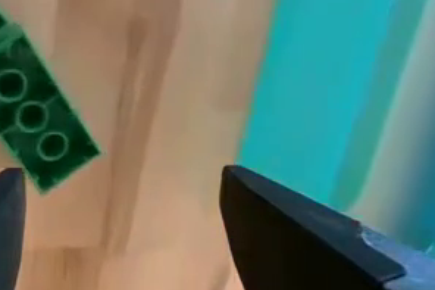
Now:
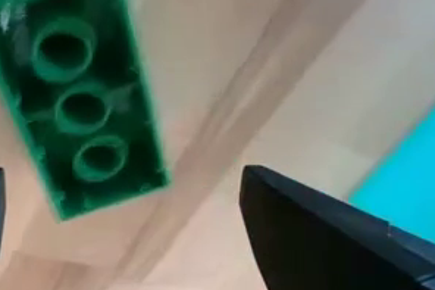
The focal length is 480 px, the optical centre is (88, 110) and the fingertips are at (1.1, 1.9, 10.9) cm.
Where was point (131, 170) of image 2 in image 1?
[74, 147]
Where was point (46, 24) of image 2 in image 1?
out of view
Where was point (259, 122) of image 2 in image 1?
[153, 106]
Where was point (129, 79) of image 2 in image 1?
[54, 86]
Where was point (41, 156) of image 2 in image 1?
[16, 153]
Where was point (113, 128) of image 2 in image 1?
[53, 123]
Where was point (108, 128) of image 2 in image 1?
[50, 124]
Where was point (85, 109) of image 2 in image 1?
[34, 115]
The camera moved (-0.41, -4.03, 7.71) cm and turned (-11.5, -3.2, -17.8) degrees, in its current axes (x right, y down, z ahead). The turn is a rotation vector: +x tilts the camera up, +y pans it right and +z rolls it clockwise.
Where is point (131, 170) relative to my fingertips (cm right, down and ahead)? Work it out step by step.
Same point in image 1: (74, 147)
Lens distortion: small
With the camera's turn undone = (74, 147) rotated by (11.5, 3.2, 17.8) degrees = (105, 50)
Parallax in y = 50 - 170 = -120 px
Pixels from centre = 50 - 110 = -60 px
Depth = (focal length * move down - pixels from centre * move ahead) / parallax = (480 * (-4.03) - (-60) * 7.71) / (-120) = (-1934.4 - (-462.6)) / (-120) = -1471.8 / (-120) = 12.3 cm
Right of the camera = (x - centre x) * depth / focal length = (131 - 88) * 12.3 / 480 = 1.1 cm
Down from the camera = (y - centre y) * depth / focal length = (170 - 110) * 12.3 / 480 = 1.5 cm
From the fingertips = (right, down, depth) - fingertips = (1.1, 1.5, 12.3) - (1.1, 1.9, 10.9) = (0.0, -0.4, 1.4) cm
If I closed now, would that point be between the fingertips? maybe
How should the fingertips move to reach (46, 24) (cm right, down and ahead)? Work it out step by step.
Same point in image 1: out of view, so can't triangulate
Estimated depth: about 9.3 cm
Right of the camera = (x - centre x) * depth / focal length = (46 - 88) * 9.3 / 480 = -0.8 cm
Down from the camera = (y - centre y) * depth / focal length = (24 - 110) * 9.3 / 480 = -1.7 cm
From the fingertips = (right, down, depth) - fingertips = (-0.8, -1.7, 9.3) - (1.1, 1.9, 10.9) = (-1.9, -3.6, -1.6) cm
If I closed now, would that point be between the fingertips? no
